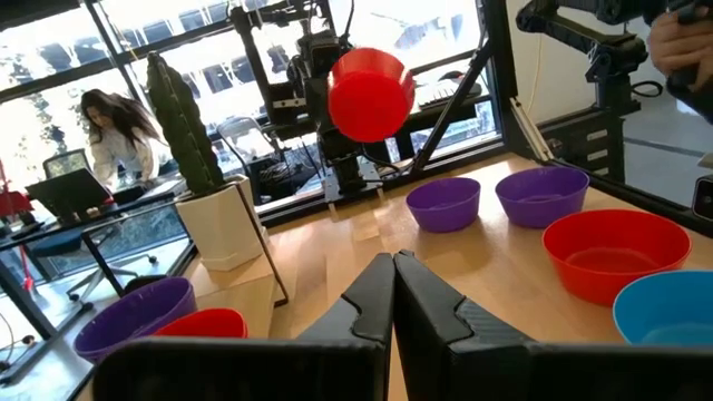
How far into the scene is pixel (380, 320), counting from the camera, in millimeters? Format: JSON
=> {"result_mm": 64}
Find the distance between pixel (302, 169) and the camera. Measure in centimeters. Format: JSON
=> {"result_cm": 250.5}
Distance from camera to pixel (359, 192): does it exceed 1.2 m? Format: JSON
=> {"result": false}
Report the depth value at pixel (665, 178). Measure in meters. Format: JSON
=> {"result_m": 1.962}
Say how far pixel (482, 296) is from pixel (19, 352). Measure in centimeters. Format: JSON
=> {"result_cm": 288.0}
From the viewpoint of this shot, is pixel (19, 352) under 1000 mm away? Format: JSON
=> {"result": false}
